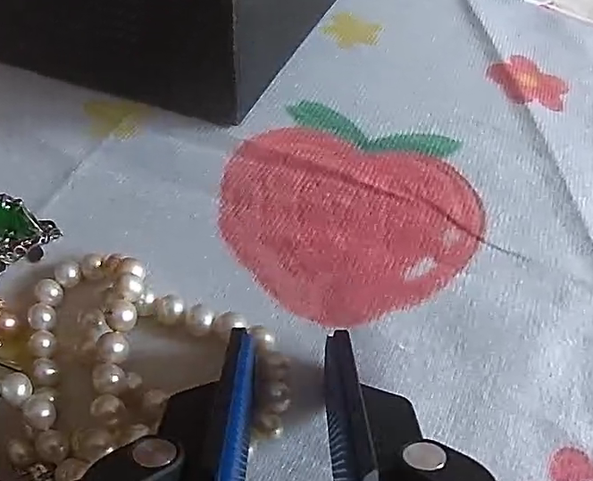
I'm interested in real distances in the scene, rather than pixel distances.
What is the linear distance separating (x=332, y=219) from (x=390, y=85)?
0.226 ft

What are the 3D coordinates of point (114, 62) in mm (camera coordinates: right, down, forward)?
(-62, -61, 174)

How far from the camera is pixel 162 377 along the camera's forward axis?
123mm

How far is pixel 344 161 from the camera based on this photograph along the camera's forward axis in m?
0.171

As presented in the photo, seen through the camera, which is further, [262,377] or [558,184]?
[558,184]

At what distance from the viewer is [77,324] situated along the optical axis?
0.423 ft

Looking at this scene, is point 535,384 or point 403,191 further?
point 403,191

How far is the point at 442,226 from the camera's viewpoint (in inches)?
6.18

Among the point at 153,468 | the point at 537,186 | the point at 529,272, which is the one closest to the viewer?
the point at 153,468

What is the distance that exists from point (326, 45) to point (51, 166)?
116mm

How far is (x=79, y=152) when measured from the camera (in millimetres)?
171

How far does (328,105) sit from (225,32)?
0.172 ft

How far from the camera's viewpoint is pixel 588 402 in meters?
0.124

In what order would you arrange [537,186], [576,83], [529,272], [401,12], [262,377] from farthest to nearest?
[401,12] > [576,83] > [537,186] > [529,272] > [262,377]

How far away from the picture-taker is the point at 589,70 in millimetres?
213

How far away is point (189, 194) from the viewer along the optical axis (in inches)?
6.34

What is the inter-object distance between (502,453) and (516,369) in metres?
0.023

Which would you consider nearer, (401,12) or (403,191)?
(403,191)

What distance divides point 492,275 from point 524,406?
0.128 ft

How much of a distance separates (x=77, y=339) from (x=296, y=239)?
0.065 metres

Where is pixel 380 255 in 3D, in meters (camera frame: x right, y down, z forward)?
(0.023, 0.004, 0.150)

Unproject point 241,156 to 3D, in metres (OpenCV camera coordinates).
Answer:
(-0.017, -0.026, 0.171)

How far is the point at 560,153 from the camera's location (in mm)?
178
